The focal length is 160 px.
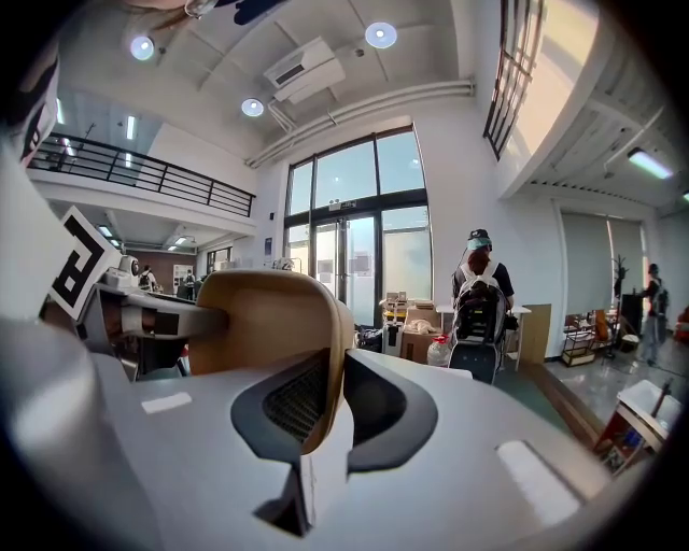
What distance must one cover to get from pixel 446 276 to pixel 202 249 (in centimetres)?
913.1

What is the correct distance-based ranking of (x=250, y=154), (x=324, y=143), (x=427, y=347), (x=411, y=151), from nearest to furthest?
(x=427, y=347), (x=411, y=151), (x=324, y=143), (x=250, y=154)

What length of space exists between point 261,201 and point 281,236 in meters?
1.364

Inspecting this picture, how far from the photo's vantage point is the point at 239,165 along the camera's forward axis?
12.421 feet

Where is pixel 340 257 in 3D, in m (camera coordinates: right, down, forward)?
(-0.039, -0.261, 3.269)

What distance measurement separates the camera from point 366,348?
1.863 m

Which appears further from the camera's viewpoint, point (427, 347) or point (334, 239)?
point (334, 239)

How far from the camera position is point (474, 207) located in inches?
77.09

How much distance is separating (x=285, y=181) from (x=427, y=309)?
4.418 metres

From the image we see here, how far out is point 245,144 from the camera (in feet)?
12.069

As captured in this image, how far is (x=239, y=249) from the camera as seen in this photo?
4.658m

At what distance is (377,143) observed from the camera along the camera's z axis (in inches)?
116.78

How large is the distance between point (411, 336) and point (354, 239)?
6.825 feet

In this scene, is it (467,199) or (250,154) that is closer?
(467,199)

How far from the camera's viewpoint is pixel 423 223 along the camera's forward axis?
2.579 meters

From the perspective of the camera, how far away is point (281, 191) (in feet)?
12.643

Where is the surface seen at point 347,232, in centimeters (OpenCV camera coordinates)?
(9.2, -76.5, 325.1)

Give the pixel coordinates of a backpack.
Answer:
(479,312)
